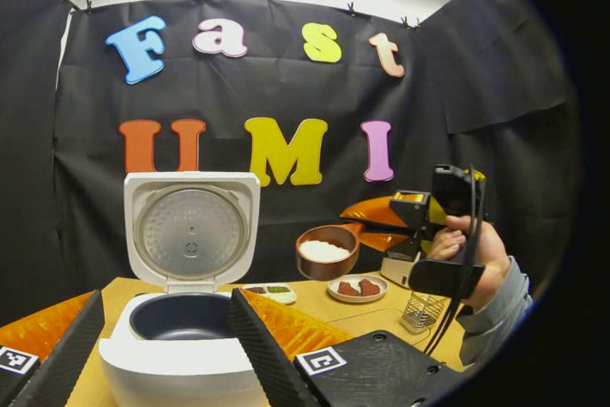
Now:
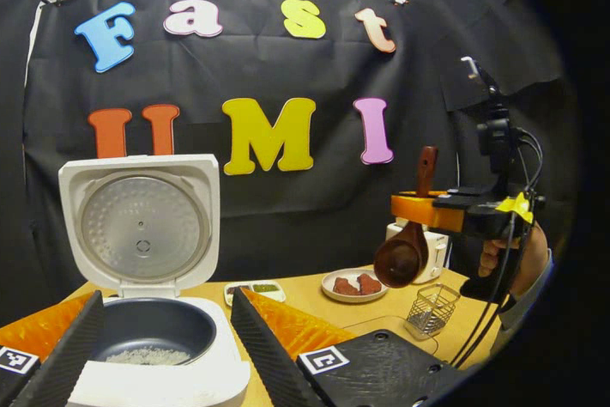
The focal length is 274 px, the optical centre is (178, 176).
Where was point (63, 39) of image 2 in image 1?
[93, 47]
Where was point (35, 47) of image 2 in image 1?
[66, 53]
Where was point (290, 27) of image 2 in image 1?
[309, 50]
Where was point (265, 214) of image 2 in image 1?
[277, 223]
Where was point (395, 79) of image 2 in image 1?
[401, 103]
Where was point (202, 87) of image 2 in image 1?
[226, 104]
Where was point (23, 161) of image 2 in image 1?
[52, 165]
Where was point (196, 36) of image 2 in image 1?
[223, 56]
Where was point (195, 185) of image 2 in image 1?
[240, 198]
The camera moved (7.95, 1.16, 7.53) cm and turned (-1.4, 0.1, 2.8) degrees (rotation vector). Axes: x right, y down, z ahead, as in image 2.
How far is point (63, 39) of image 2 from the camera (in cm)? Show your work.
In image 1: (93, 47)
Lens distortion: too large to triangulate
Depth ~ 90.6 cm
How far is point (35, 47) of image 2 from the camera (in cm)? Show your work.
In image 1: (66, 53)
Lens distortion: too large to triangulate
Depth ~ 89.0 cm
